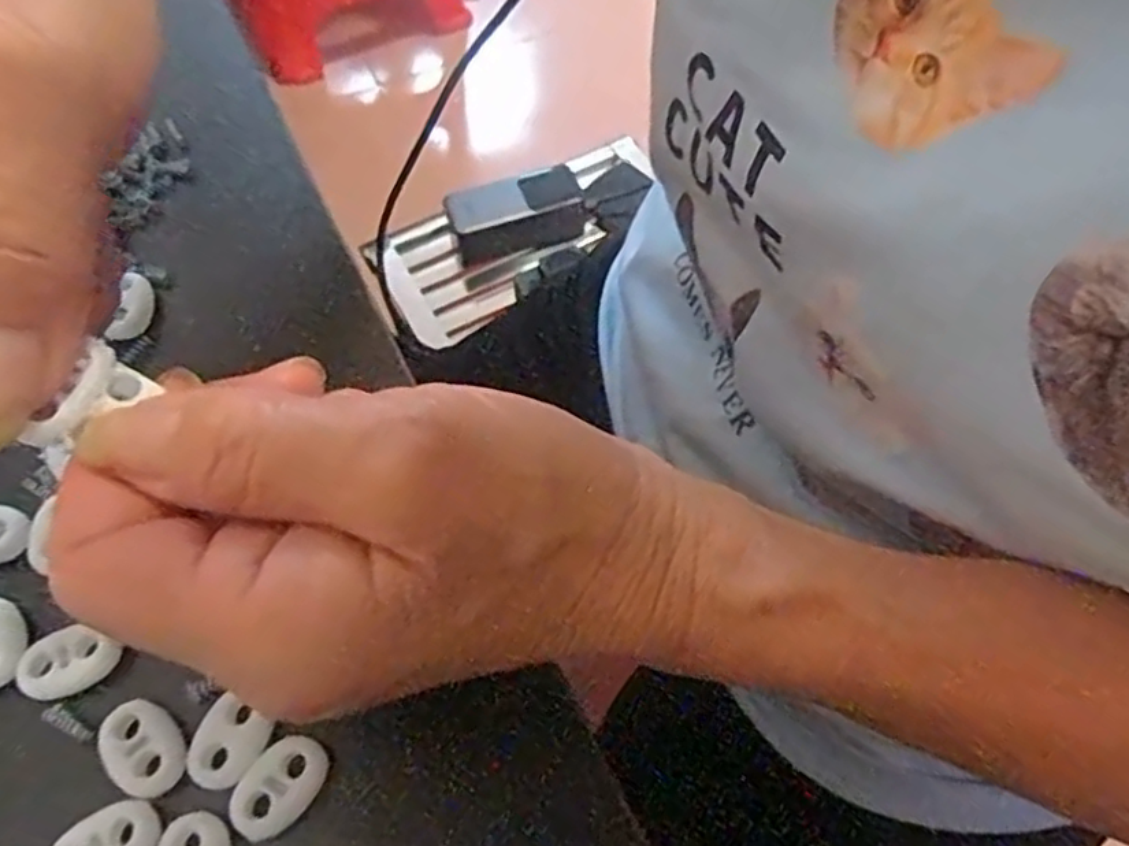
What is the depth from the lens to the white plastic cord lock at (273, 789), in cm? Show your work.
Opposite edges: (316, 741), (241, 836)
True span across the line of sight: about 2.7 cm
Apparent span = sqrt((316 - 241)^2 + (836 - 741)^2) = 121 px
Focal length: about 810 px
Distance = focal length * true span / apparent span = 810 * 2.7 / 121 = 18.1 cm
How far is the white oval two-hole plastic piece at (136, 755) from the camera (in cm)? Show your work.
Opposite edges: (141, 698), (141, 799)
True span across the line of sight: about 2.3 cm
Apparent span = 799 - 698 = 101 px
Distance = focal length * true span / apparent span = 810 * 2.3 / 101 = 18.4 cm
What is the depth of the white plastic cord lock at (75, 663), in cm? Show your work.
Opposite edges: (18, 690), (111, 639)
True span across the line of sight: about 2.5 cm
Apparent span = sqrt((111 - 18)^2 + (690 - 639)^2) = 106 px
Distance = focal length * true span / apparent span = 810 * 2.5 / 106 = 19.1 cm
